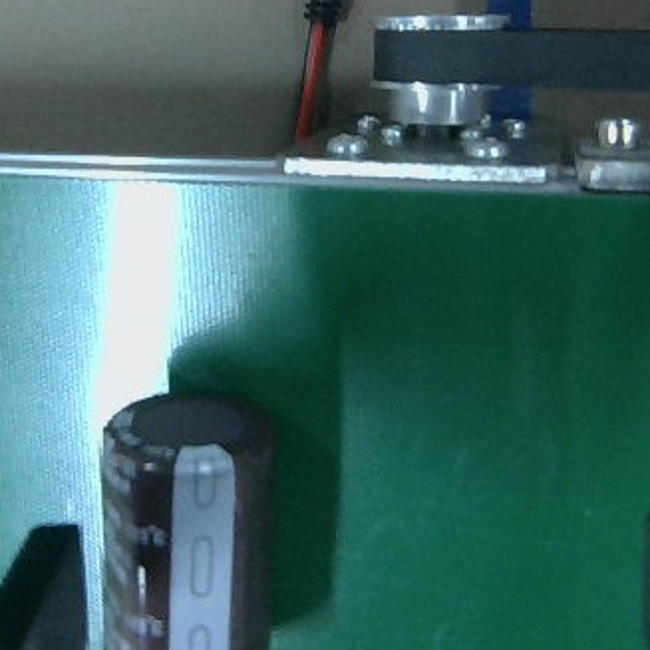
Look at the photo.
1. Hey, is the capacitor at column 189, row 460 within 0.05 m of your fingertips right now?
yes
